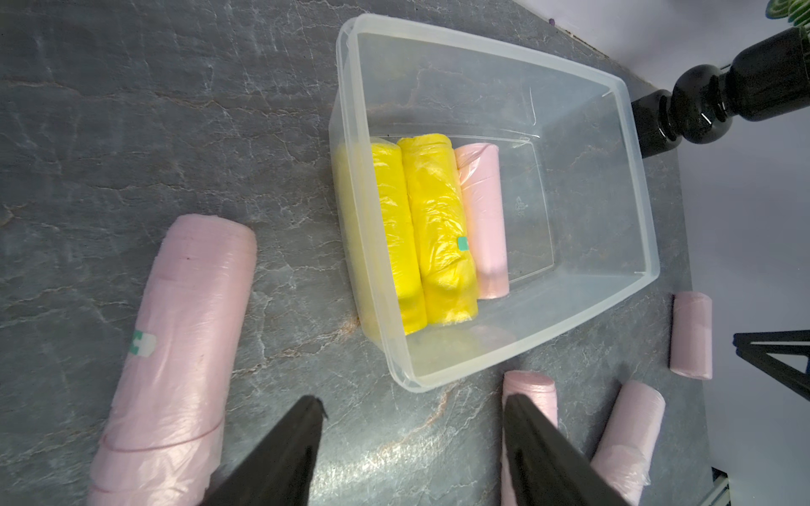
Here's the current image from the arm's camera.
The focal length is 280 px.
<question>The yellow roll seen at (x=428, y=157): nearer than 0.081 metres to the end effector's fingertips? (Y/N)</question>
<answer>N.</answer>
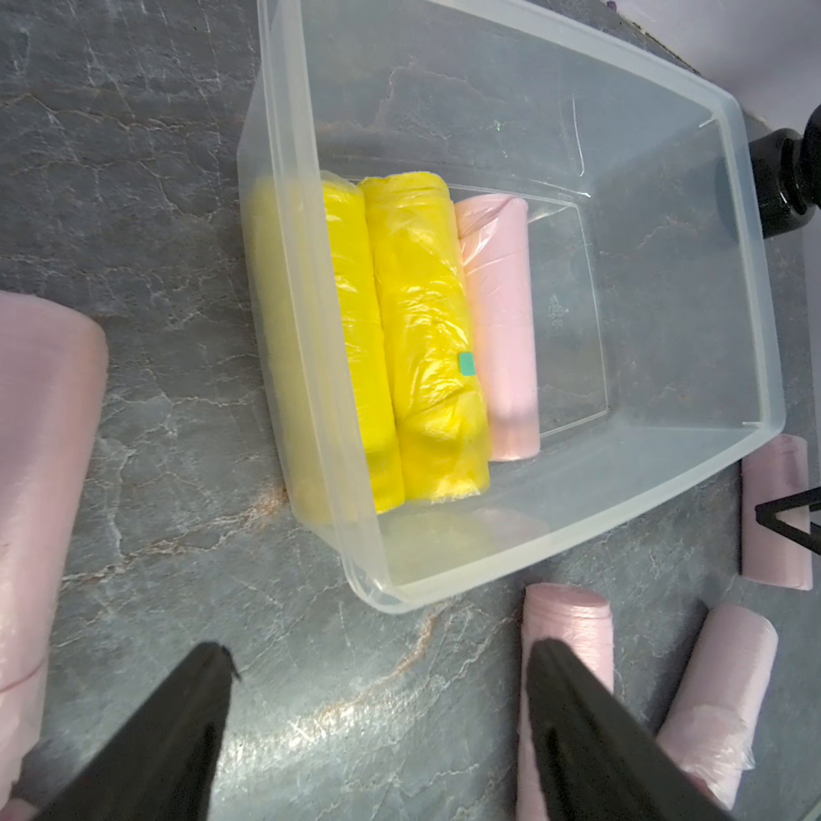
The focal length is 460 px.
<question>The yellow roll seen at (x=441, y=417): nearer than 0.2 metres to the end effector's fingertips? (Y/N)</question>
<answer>Y.</answer>
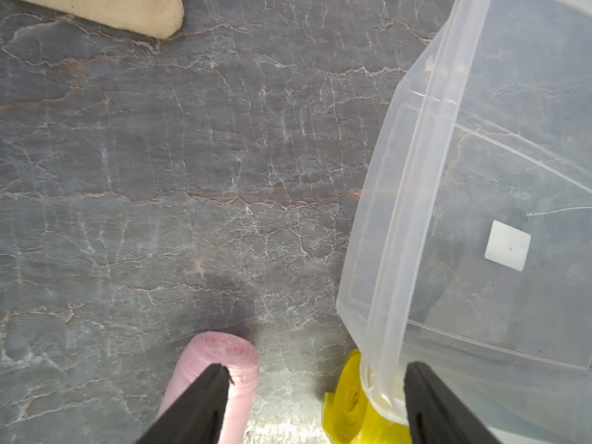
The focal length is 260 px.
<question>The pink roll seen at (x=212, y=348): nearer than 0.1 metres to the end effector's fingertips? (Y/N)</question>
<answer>Y.</answer>
